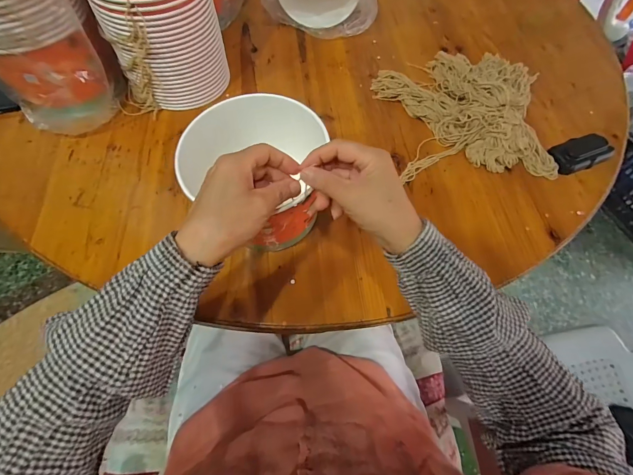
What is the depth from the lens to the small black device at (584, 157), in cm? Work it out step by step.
Edge pixels: (558, 172), (614, 147)
Real size across the view ≈ 9.9 cm
Apparent size = √((614 - 558)² + (172 - 147)²) = 61 px
Focal length ≈ 330 px
Depth = focal length · real size / apparent size = 330 · 9.9 / 61 = 53.6 cm
